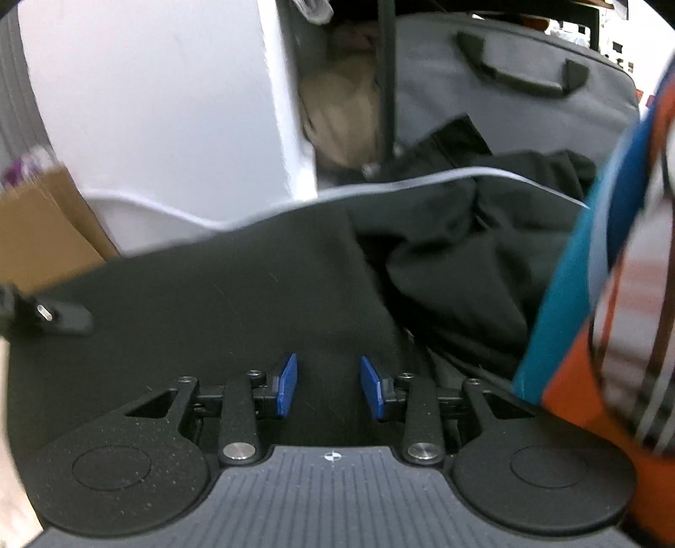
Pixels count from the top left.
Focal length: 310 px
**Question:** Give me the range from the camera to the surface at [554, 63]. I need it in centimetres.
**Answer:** 25.5cm

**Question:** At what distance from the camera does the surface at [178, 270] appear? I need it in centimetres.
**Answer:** 18.3cm

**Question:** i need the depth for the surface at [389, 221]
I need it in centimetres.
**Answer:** 25.0cm

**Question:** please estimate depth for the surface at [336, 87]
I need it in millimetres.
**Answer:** 433mm

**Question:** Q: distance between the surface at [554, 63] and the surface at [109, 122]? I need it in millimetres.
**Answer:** 510mm

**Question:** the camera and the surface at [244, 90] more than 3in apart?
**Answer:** yes

